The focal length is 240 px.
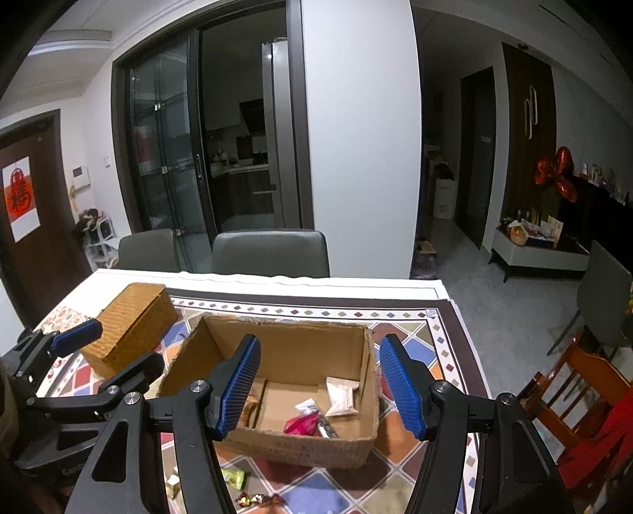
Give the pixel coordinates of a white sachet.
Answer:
(343, 399)

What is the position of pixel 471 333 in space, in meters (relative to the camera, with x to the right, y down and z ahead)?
(0.987, 0.399, 1.338)

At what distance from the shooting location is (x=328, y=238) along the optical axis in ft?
4.652

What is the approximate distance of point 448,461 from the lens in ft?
0.148

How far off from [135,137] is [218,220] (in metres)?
1.035

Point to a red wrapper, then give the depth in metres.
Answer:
[303,425], 0.270 metres

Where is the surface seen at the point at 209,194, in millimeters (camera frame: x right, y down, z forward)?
(-745, -521, 1461)

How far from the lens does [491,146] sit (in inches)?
72.30

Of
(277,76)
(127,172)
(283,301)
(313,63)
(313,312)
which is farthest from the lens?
(127,172)

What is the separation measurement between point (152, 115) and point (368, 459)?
2.109 meters

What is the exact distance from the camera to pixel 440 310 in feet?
1.694

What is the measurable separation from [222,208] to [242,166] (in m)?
0.692

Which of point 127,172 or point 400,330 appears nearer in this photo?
point 400,330

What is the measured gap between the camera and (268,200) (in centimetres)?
331.4

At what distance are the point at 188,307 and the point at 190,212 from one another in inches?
50.77

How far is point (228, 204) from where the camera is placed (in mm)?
3372

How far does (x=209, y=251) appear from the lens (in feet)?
5.725

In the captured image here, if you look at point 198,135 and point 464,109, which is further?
point 464,109

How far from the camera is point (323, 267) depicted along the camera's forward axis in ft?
2.242
